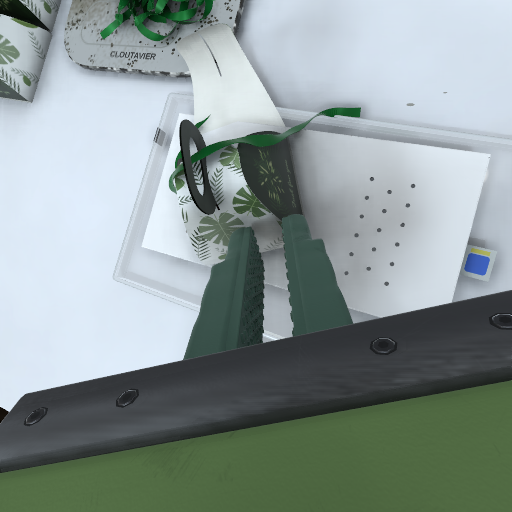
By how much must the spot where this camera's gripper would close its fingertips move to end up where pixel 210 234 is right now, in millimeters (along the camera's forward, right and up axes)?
(12, -33, 5)

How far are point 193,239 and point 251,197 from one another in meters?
0.044

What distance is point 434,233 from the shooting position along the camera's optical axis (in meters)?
0.193

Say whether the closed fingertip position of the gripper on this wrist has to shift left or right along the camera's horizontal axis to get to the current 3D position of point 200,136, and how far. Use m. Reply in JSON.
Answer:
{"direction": "left", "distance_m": 0.036}

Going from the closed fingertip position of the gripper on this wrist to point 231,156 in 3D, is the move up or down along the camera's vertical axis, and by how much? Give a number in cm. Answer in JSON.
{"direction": "up", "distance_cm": 4.1}

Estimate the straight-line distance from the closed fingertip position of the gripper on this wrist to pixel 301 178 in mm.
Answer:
57

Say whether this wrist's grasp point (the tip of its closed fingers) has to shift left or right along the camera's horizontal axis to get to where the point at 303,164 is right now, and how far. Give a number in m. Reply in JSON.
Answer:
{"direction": "right", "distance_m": 0.020}

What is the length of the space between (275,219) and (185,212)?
0.046 metres

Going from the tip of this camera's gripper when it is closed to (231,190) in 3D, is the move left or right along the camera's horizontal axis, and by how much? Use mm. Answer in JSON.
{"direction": "left", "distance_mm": 20}

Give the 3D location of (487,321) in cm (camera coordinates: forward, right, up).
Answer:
(6.4, 4.0, -1.1)

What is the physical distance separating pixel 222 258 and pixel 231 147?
0.233ft

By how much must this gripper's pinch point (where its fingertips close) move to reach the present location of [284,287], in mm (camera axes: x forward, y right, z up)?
(31, 8, -25)

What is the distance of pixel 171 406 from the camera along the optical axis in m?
0.067

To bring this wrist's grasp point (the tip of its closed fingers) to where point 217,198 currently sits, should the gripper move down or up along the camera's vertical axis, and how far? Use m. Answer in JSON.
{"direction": "up", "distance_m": 0.022}

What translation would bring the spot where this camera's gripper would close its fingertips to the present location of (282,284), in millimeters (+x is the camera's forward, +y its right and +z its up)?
(32, 7, -23)

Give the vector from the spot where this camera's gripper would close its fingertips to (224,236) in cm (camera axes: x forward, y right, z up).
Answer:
(1.3, -2.5, 0.4)

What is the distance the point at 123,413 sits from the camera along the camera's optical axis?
6.9 centimetres

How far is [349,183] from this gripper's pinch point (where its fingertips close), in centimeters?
6.3

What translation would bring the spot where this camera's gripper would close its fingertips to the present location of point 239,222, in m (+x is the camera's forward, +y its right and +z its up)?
(0.004, -0.017, 0.011)

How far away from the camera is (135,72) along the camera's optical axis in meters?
0.301
